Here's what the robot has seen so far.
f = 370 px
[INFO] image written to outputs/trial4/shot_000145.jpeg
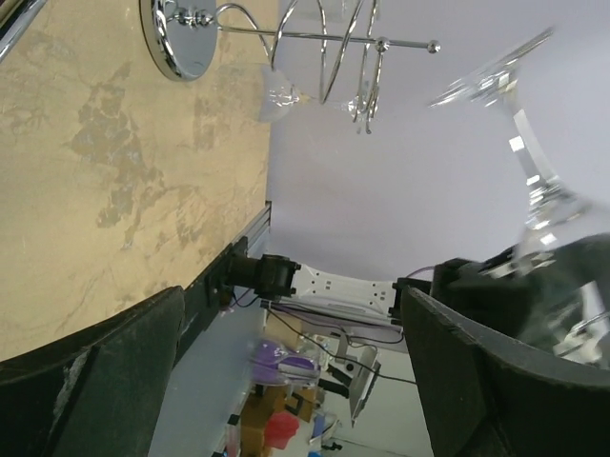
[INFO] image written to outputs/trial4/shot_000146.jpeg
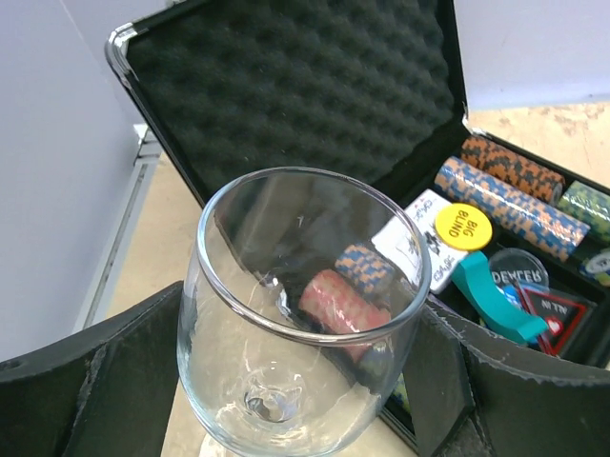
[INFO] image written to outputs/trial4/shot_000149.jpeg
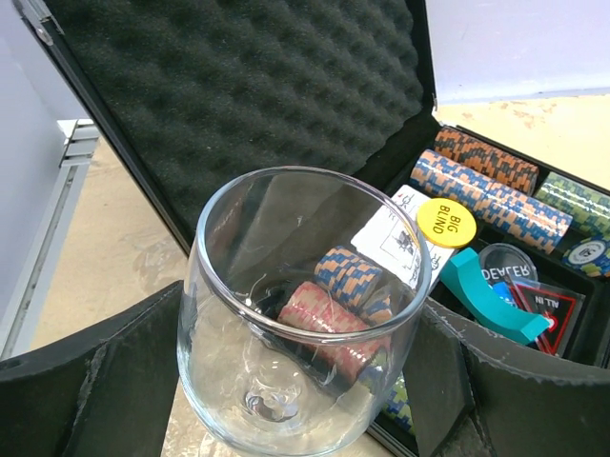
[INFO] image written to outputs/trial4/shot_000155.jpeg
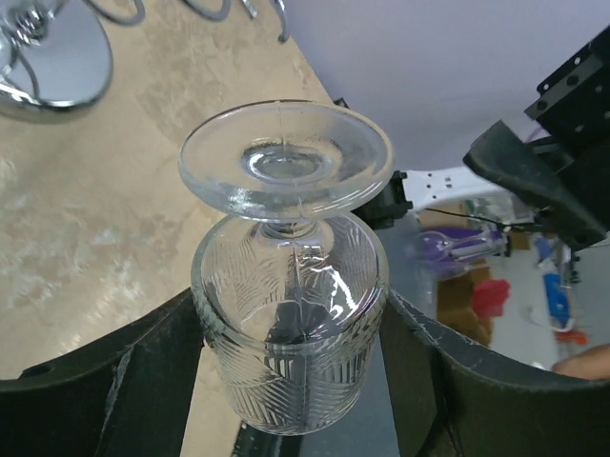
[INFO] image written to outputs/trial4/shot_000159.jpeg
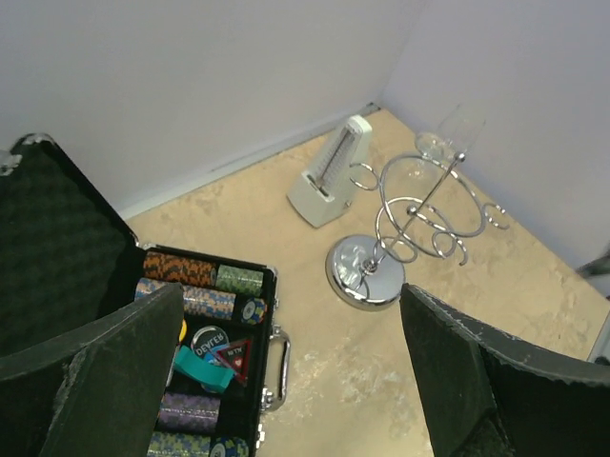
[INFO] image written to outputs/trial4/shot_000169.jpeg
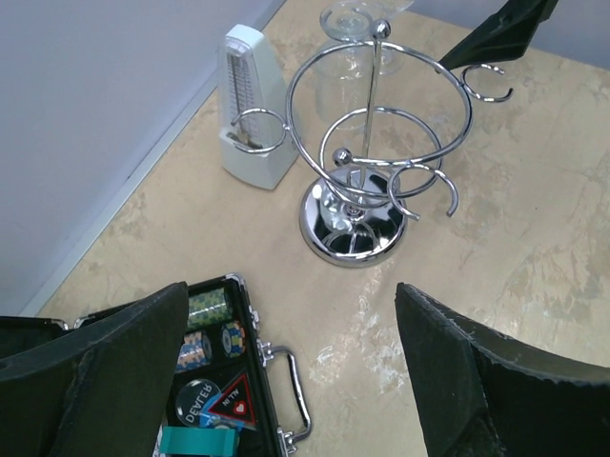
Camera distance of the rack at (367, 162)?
253 millimetres
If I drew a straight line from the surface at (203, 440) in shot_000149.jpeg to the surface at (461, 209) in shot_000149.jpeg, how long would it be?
267 millimetres
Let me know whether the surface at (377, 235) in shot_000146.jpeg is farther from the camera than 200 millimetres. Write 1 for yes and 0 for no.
0
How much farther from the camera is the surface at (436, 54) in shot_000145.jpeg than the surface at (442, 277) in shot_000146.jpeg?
493 millimetres
